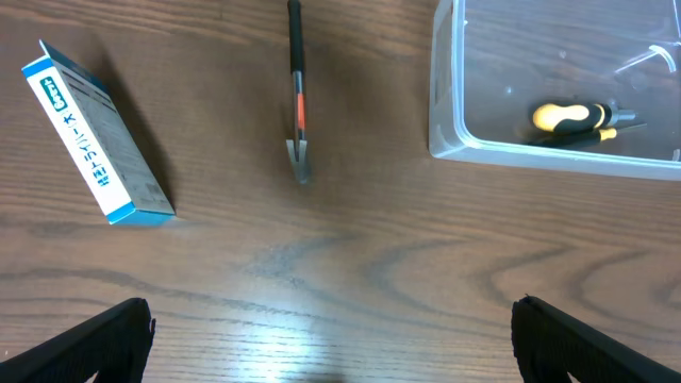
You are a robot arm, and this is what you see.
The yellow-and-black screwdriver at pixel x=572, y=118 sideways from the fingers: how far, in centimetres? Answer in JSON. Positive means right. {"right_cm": 23.1}
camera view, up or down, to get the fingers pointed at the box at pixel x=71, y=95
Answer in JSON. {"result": "up"}
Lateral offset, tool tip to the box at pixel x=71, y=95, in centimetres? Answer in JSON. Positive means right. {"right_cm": -19.8}
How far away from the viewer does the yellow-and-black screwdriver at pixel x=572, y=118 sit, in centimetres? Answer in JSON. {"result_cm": 34.3}
